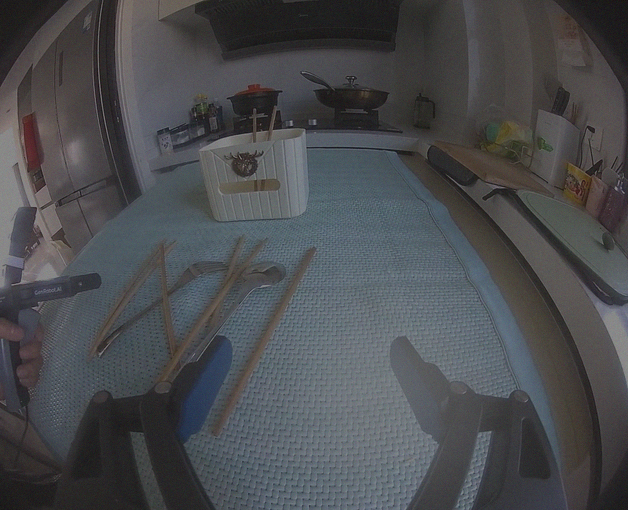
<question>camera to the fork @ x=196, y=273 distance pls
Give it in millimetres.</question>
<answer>277mm from the camera.</answer>
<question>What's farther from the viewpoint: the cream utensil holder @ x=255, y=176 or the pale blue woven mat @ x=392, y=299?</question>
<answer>It's the cream utensil holder.</answer>
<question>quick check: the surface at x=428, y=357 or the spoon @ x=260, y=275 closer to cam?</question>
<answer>The surface at x=428, y=357 is closer to the camera.</answer>
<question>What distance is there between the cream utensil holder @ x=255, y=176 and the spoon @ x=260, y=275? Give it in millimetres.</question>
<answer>It's about 155mm.</answer>
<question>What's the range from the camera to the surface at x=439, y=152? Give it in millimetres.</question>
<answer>510mm.</answer>
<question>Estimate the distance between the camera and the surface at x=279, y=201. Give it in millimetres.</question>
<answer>The surface at x=279, y=201 sits about 351mm away.</answer>
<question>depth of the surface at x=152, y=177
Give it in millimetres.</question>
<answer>Around 792mm.</answer>
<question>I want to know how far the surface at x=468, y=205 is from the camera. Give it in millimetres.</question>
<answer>Looks like 406mm.</answer>
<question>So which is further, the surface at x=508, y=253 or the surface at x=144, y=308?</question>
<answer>It would be the surface at x=508, y=253.</answer>
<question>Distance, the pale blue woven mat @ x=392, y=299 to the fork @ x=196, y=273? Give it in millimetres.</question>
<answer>230mm or so.</answer>
